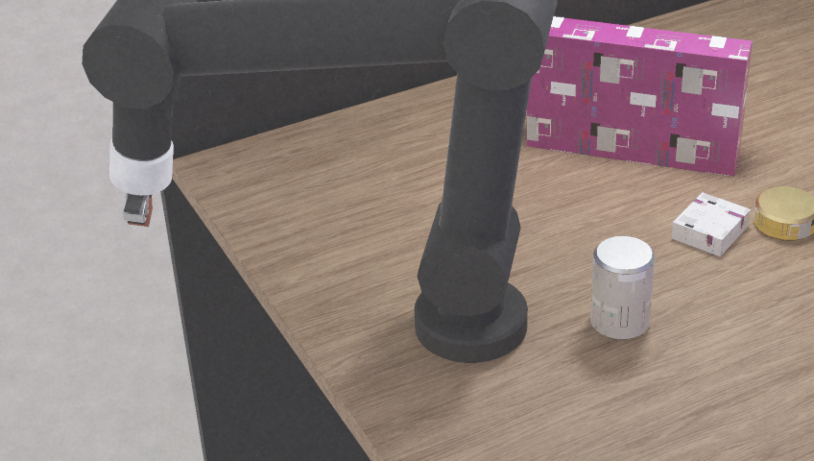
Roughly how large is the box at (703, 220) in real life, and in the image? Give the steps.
Real span ≈ 7.9 cm
Opposite edges: (682, 213), (739, 234)
Span in pixels = √((739 - 682)² + (234 - 213)²) = 61 px
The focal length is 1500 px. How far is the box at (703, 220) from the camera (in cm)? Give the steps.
Distance from the camera = focal length · real span / span in pixels = 1500 · 7.9 / 61 = 194.3 cm
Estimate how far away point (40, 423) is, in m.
3.13
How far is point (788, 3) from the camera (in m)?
2.53
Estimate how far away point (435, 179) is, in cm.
214.1
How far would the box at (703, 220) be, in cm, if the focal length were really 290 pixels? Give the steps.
Distance from the camera = focal length · real span / span in pixels = 290 · 7.9 / 61 = 37.6 cm
